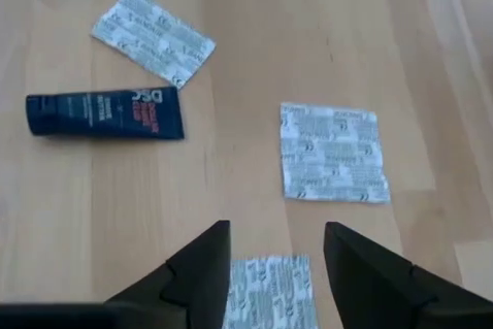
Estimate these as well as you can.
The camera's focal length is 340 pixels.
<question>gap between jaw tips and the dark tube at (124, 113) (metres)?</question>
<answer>0.179 metres from the fingertips.</answer>
